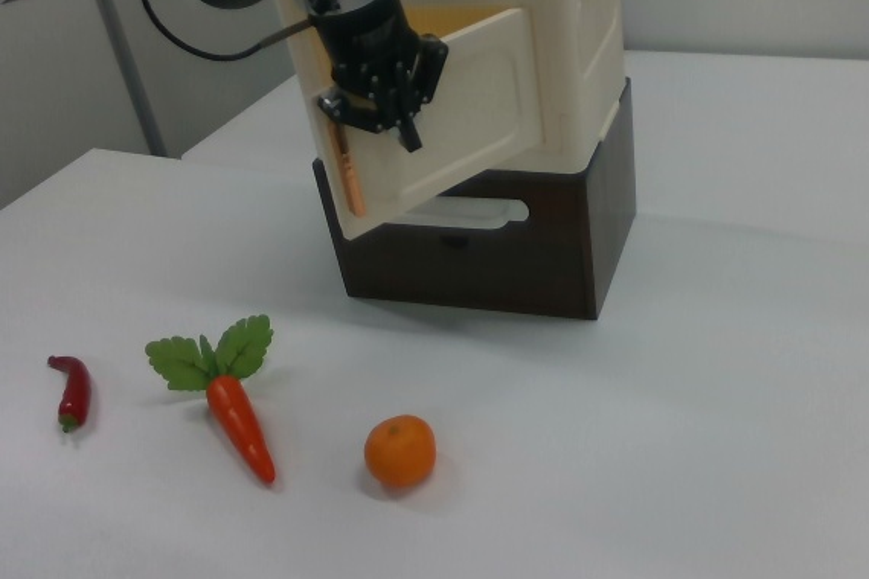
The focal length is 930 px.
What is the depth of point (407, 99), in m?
0.838
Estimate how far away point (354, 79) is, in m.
0.801
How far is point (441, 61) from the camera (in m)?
0.840
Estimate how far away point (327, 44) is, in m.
0.774
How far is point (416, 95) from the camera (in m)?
0.854
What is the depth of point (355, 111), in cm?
82.6
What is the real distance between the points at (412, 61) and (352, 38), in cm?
8.2
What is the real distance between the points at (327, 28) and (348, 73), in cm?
5.2
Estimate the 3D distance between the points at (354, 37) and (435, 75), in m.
0.111
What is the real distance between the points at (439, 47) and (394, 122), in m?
0.080
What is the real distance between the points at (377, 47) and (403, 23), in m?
0.033
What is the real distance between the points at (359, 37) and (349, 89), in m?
0.062
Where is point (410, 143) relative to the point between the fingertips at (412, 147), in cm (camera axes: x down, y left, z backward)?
-0.1, 0.0, 1.7
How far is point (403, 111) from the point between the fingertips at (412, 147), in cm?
4.8
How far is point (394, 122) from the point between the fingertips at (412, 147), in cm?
4.9
